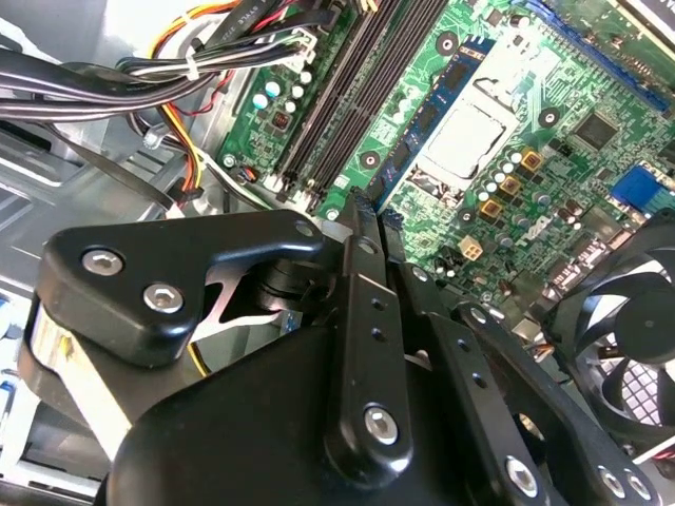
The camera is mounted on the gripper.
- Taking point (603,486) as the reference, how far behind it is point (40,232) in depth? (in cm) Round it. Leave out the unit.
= 7
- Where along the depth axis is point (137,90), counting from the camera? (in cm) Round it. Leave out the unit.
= 17
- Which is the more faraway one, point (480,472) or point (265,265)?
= point (265,265)
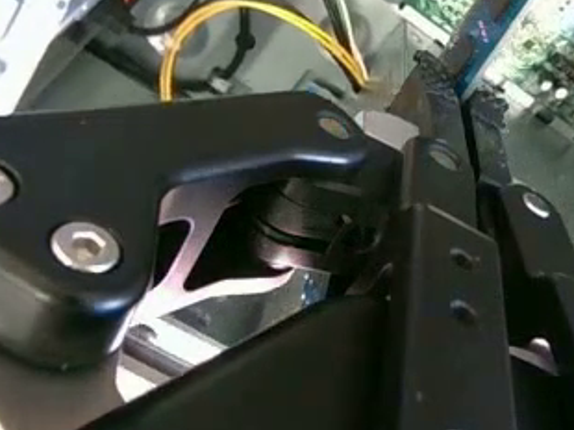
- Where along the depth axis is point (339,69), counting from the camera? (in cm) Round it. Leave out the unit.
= 36
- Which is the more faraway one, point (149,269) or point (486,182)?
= point (486,182)
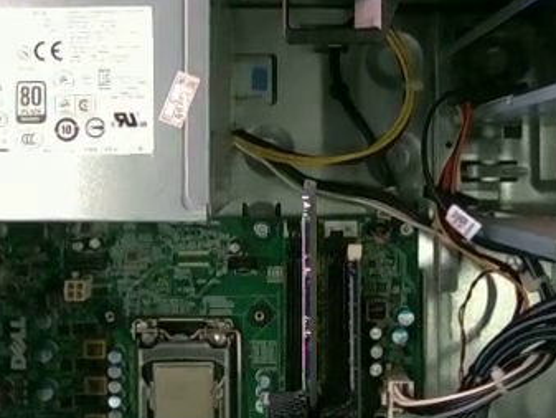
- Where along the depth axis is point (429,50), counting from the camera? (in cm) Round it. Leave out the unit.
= 33
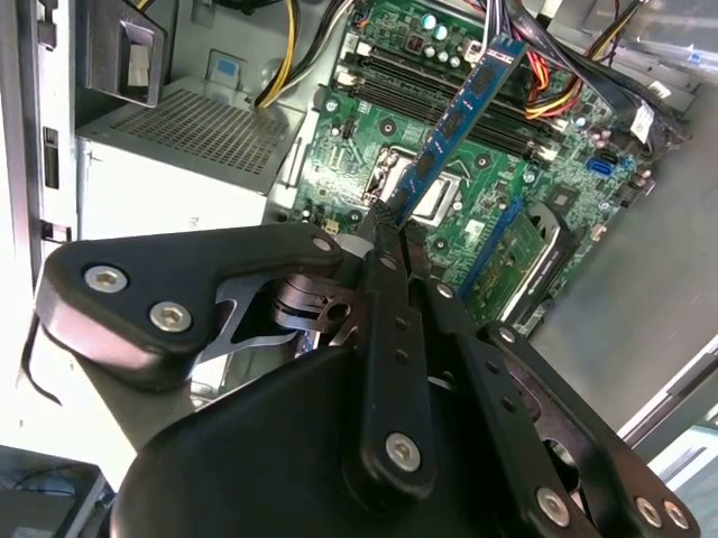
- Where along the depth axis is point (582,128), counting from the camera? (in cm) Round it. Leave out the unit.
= 31
